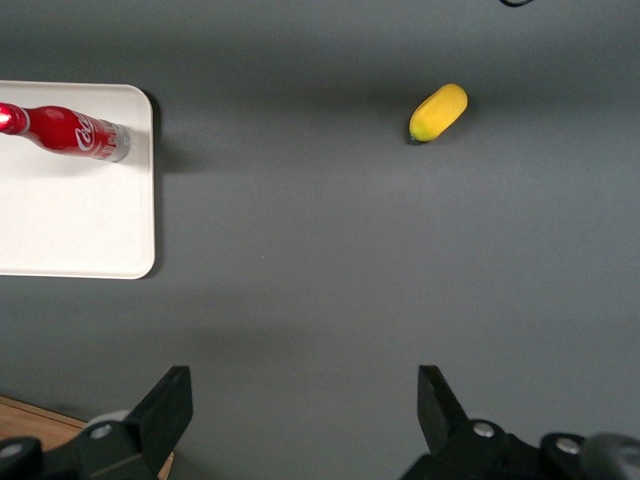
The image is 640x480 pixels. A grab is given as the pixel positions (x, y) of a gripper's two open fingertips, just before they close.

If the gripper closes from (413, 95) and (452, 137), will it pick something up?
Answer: Yes

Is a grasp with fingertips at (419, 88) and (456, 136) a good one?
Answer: Yes

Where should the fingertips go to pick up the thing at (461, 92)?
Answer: [[419, 97], [451, 132]]

